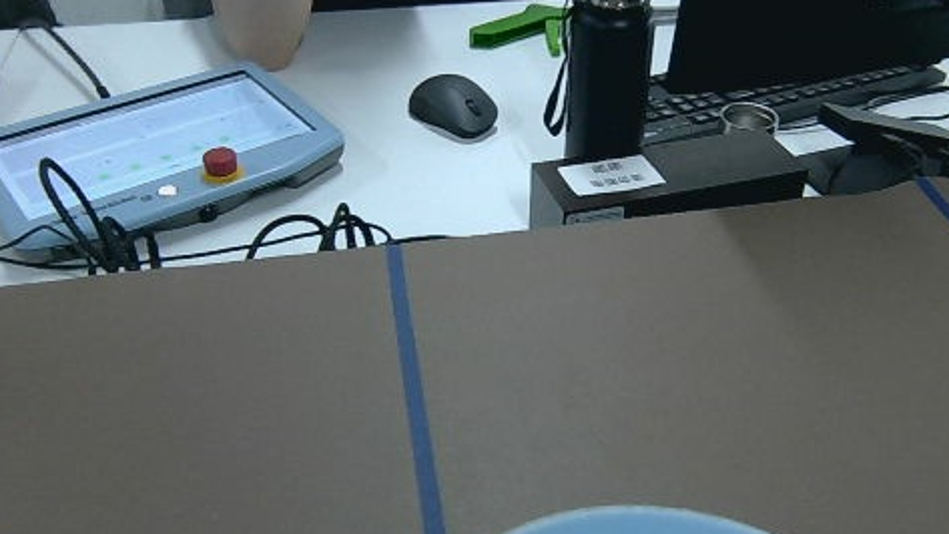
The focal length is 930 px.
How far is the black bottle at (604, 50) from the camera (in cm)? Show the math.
Physical size ~ 6.1 cm
Edges: (570, 49), (650, 52)
Size in pixels = sqrt((650 - 570)**2 + (52 - 49)**2) = 80 px
Distance from the camera = focal length * physical size / size in pixels = 930 * 6.1 / 80 = 70.9 cm
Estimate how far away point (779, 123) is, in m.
0.922
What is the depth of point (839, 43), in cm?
76.7
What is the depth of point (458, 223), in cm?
77.4
